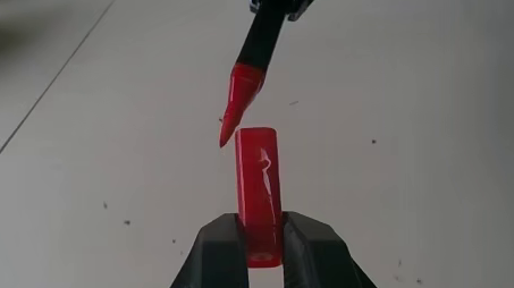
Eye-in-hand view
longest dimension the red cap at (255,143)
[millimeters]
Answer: It measures roughly 33mm.
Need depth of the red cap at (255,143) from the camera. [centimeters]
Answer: Roughly 10.7cm.
